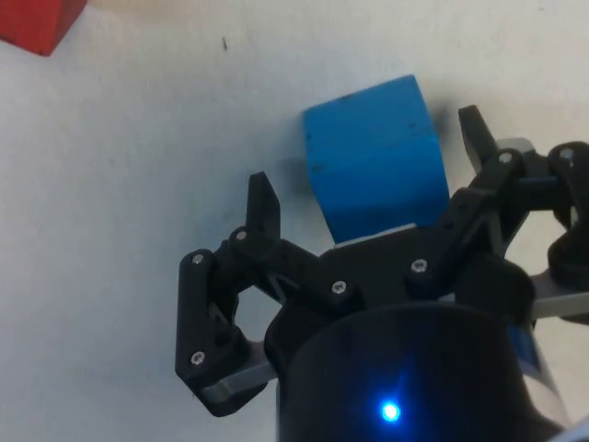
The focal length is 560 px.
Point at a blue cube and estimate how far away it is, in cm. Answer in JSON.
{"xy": [373, 156], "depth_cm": 20.6}
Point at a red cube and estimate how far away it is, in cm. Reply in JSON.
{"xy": [32, 19], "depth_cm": 17.5}
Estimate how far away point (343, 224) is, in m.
0.223
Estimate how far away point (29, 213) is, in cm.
28.7
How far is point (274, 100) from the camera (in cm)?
24.6
